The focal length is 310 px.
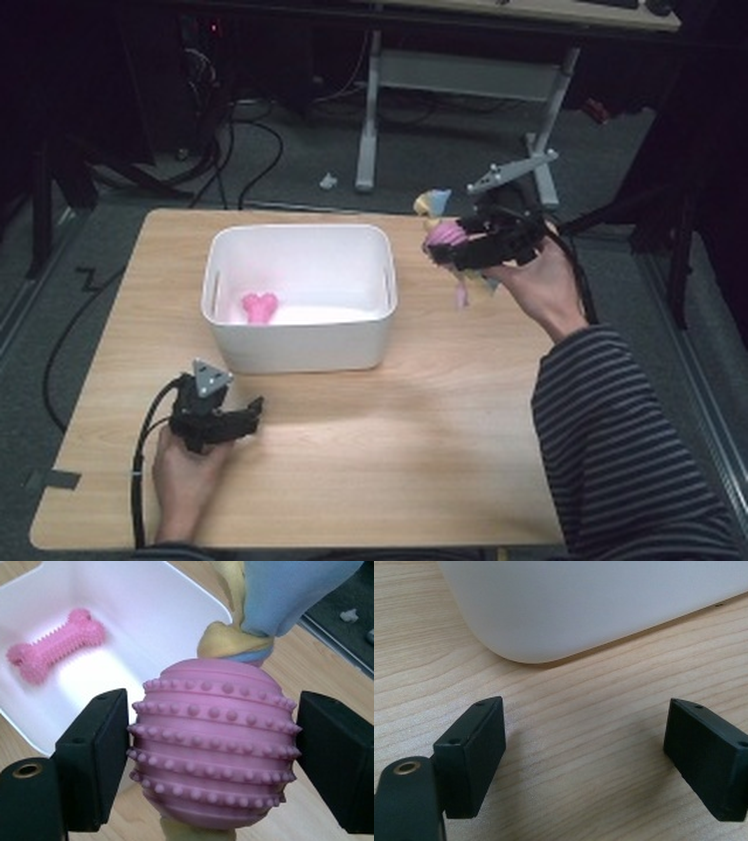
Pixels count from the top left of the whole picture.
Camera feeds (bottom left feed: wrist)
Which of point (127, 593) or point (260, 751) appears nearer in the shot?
point (260, 751)

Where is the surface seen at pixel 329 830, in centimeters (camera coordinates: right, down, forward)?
(14.6, 13.3, 31.2)

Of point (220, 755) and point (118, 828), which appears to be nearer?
point (220, 755)

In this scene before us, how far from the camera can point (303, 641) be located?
1.423 feet

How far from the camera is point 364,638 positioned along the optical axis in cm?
128.2

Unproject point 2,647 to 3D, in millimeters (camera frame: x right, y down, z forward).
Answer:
(-225, -65, 374)

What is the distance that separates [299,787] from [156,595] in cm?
25.5

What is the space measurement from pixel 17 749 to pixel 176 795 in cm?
33.0

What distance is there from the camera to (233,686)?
78mm

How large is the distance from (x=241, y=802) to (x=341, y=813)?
1.04 inches

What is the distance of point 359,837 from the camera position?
0.31m

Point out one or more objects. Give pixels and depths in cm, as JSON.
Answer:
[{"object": "pink bone-shaped chew toy", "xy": [57, 643], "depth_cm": 37.4}]

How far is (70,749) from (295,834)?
11.98 inches

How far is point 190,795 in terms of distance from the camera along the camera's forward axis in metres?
0.07

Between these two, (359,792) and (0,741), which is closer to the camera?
(359,792)

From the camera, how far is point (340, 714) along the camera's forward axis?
0.270ft

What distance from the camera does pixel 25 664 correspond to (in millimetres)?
357

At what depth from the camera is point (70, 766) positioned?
0.07 meters
